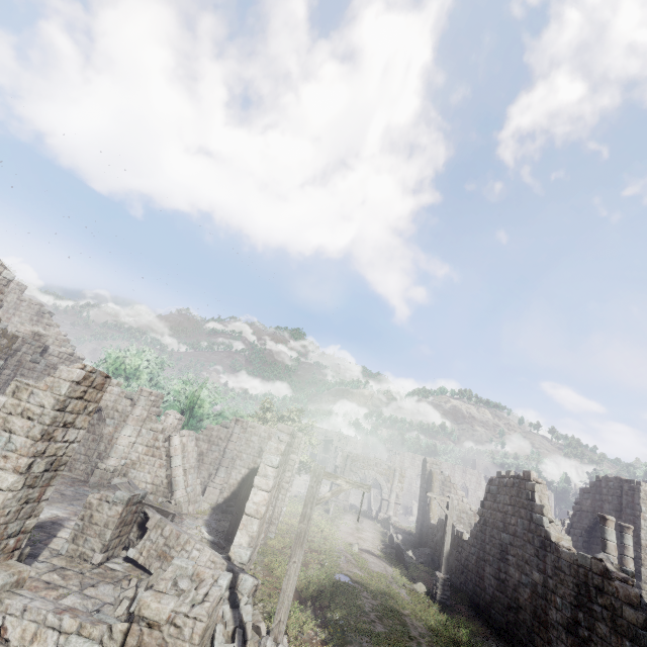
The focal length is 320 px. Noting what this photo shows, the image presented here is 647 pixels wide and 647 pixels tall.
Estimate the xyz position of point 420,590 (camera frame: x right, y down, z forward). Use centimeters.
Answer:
(479, 1328, 1606)

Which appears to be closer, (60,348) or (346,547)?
(346,547)

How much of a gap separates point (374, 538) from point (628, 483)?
17474 mm

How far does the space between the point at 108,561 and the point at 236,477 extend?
14.1m

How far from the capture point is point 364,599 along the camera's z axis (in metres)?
13.4

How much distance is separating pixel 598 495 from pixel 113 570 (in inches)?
1145

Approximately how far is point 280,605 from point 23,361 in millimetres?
24973

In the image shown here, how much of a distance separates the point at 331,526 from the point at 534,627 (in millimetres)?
15830

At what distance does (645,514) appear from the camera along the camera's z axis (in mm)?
19141

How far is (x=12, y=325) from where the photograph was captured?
28281mm

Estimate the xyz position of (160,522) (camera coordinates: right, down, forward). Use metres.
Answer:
(-5.82, 7.08, 11.53)

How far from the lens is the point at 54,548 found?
10664 millimetres

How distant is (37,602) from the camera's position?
252 inches

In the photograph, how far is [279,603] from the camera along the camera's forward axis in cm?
716

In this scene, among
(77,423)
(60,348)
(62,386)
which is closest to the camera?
(62,386)

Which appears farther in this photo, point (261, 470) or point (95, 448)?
point (95, 448)

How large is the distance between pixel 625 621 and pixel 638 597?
800 mm

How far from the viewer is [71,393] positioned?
7.56 meters

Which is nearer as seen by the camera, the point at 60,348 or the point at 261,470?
the point at 261,470

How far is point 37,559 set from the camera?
9750 mm

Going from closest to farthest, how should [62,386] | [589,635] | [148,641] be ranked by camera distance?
[148,641] → [62,386] → [589,635]

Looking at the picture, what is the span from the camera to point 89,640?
6.00m

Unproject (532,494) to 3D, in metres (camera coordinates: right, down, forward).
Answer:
(9.38, 7.70, 14.53)
